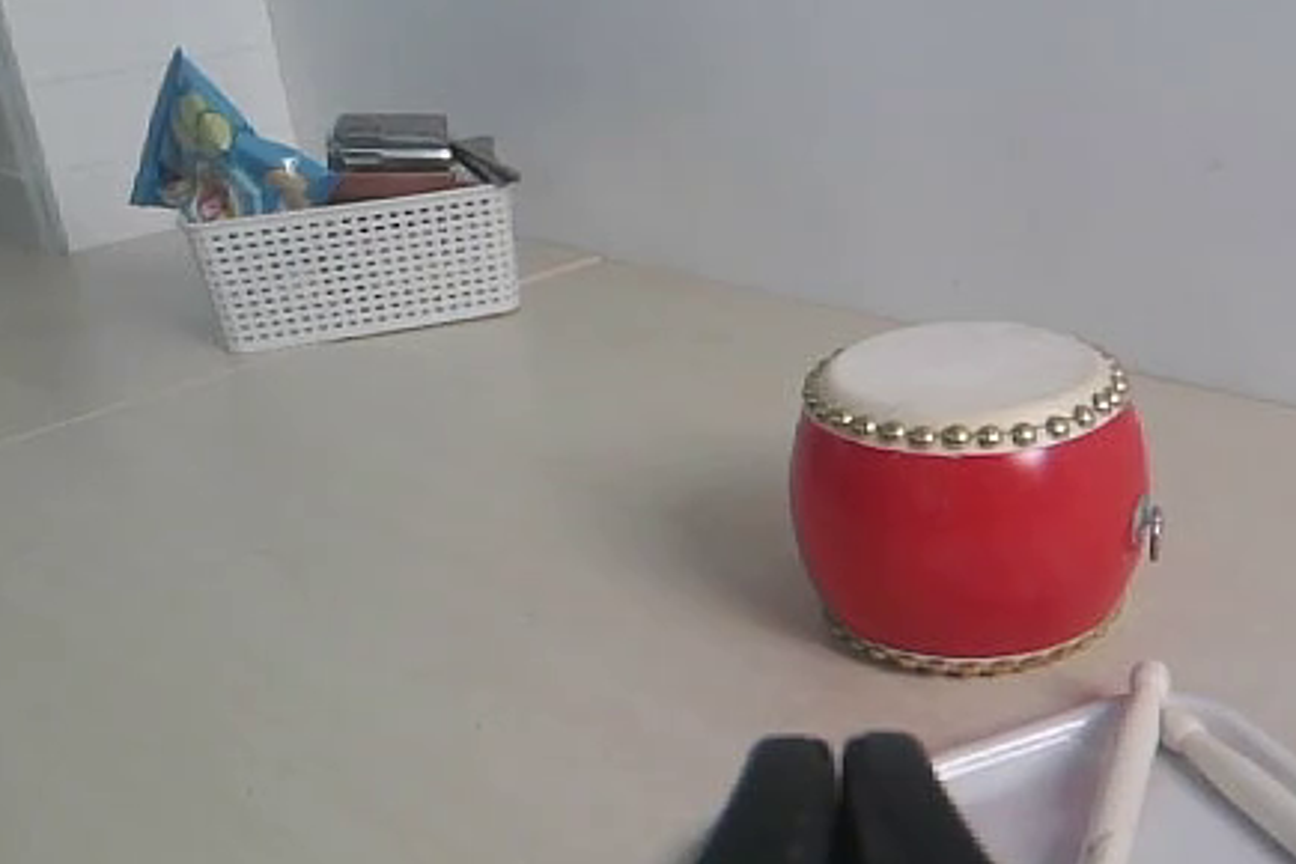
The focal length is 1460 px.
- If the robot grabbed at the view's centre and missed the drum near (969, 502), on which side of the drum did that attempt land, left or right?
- left
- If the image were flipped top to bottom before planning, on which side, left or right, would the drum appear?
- right
